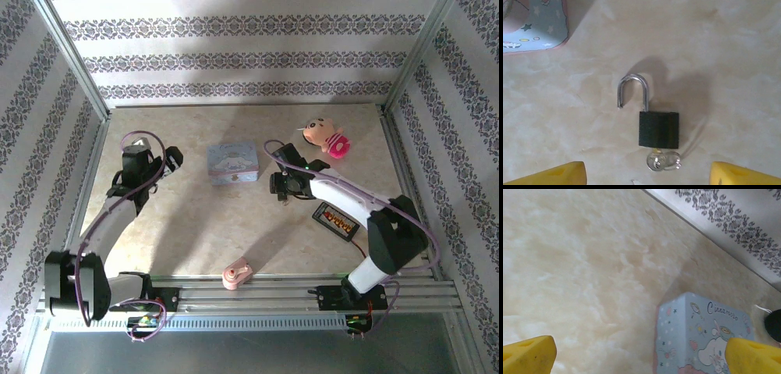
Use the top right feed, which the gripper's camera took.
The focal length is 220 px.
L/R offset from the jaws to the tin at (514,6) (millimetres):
left: 74
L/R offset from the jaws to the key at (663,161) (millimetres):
right: 14
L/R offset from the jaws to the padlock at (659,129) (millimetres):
right: 9
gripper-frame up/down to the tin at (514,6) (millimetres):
up: 63
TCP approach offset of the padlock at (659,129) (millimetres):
69
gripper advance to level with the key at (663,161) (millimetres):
68
